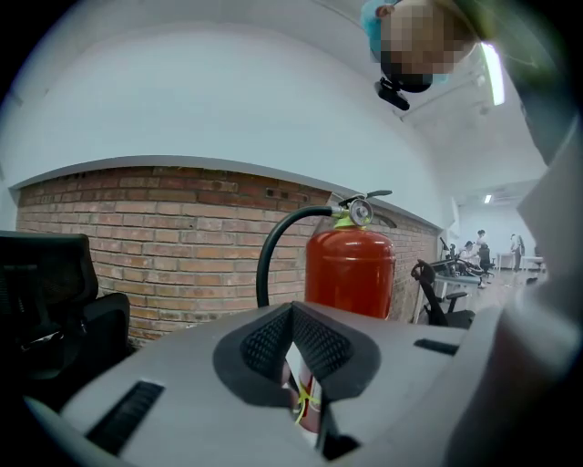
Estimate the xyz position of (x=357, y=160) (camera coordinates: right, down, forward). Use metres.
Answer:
(0.403, -0.437, 0.714)

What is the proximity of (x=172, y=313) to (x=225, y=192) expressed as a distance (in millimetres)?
593

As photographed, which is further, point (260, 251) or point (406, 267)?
point (406, 267)

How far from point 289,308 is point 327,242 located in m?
0.088

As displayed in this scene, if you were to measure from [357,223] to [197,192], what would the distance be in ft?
2.056

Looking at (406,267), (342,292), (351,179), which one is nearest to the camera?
(342,292)

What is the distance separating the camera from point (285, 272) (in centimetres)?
66.4

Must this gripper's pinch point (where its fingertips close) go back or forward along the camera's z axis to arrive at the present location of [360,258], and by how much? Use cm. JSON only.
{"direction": "forward", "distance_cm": 2.6}

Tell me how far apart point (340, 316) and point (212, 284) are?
1.970 feet

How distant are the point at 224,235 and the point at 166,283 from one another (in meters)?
0.334

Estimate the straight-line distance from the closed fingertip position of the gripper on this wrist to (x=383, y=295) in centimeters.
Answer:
11.1

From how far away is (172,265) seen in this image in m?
0.466

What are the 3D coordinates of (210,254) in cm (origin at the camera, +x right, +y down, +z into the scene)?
(-33.6, 8.8, 53.5)

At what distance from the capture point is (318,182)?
63.2cm

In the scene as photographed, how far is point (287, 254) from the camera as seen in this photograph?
0.672m

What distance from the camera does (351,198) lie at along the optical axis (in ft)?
0.608

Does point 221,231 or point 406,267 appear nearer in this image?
point 221,231

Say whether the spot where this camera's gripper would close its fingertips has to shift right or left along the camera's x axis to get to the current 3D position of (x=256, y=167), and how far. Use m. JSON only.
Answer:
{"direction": "left", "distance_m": 0.140}

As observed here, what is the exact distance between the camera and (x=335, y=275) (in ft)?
0.473

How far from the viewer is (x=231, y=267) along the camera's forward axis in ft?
1.858

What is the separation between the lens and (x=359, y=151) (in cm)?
72.8

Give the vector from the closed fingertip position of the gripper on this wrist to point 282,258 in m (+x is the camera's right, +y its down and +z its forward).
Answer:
(-0.042, 0.066, 0.551)

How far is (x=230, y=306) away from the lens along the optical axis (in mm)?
551

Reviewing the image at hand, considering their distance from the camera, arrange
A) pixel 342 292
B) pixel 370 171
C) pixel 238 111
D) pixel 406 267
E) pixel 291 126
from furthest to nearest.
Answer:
pixel 406 267, pixel 370 171, pixel 291 126, pixel 238 111, pixel 342 292

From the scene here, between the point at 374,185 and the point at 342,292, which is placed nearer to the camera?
the point at 342,292

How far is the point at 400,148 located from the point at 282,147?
133.9 centimetres

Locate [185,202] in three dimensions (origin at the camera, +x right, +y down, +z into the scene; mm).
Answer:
(-448, -138, 499)
